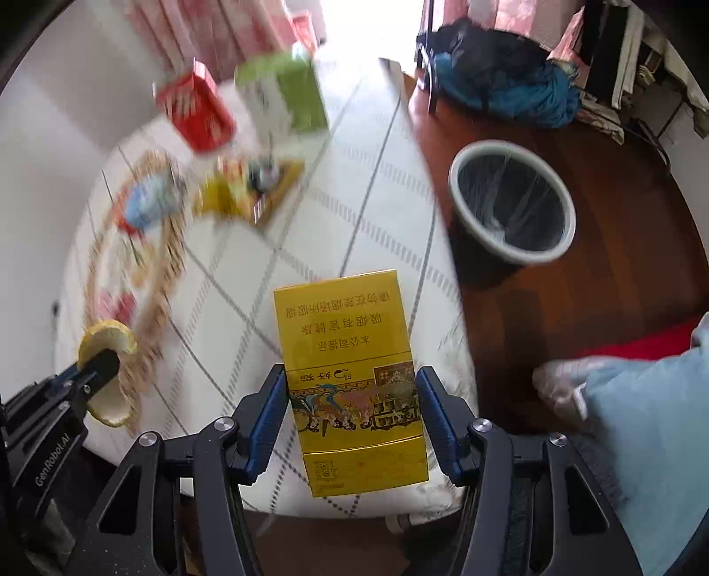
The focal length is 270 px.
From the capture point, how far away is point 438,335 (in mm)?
175

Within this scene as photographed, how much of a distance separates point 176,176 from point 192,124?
0.07 metres

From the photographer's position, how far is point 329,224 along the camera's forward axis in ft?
0.68

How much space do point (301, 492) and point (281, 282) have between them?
0.515 ft

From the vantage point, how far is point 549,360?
1.764 feet

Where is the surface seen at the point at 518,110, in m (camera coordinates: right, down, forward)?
(0.570, -0.651, 0.636)

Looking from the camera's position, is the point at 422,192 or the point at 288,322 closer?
the point at 288,322

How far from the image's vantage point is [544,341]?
21.69 inches

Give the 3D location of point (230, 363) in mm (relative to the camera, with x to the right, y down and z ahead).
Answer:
(-93, 48, 188)

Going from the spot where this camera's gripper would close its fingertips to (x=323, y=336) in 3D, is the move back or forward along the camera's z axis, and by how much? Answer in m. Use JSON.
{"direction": "back", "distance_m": 0.023}

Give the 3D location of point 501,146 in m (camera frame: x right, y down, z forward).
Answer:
(0.281, -0.290, 0.399)

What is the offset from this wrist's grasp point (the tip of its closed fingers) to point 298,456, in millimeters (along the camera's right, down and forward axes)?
(-39, 72, 35)

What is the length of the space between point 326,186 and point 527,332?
592 millimetres

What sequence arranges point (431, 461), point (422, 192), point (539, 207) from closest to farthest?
point (431, 461) → point (422, 192) → point (539, 207)

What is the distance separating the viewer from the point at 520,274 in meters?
0.60

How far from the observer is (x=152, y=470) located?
0.153 ft

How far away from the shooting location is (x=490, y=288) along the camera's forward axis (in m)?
0.60

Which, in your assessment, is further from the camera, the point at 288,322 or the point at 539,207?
the point at 539,207

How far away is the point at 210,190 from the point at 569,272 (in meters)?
0.82

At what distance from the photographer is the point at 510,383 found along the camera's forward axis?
0.54 metres

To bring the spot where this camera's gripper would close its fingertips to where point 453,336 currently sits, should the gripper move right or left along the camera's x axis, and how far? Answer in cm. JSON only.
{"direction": "right", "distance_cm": 6.7}

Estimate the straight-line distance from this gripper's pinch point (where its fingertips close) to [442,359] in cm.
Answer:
7.1

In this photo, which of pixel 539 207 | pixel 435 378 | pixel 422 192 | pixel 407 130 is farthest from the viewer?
pixel 539 207

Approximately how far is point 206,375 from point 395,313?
165 millimetres

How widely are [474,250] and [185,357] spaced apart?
0.47 meters

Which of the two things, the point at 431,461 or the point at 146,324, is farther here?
the point at 146,324

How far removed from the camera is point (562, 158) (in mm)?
679
